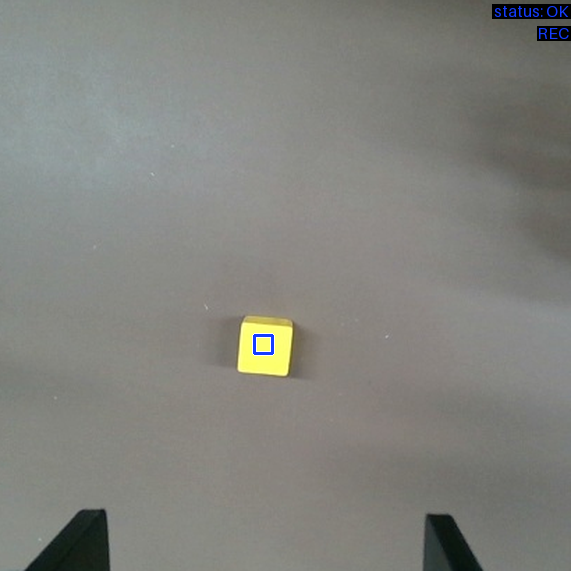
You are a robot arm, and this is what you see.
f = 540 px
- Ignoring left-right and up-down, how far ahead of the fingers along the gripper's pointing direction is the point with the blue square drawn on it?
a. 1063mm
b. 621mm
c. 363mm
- c.
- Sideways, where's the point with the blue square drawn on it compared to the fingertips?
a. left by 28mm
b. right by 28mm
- a.
